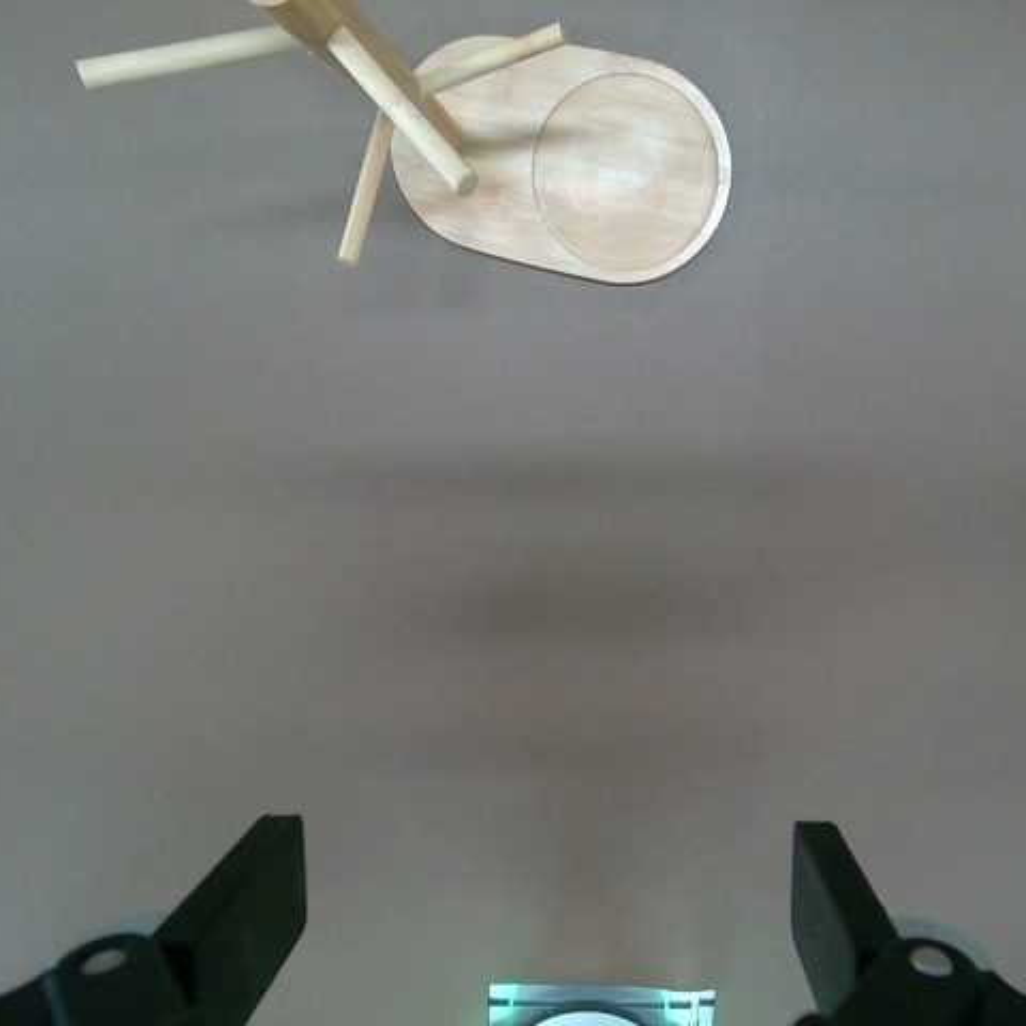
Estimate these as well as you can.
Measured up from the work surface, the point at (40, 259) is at 0 cm.
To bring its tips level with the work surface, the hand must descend 43 cm.
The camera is 58 cm above the work surface.
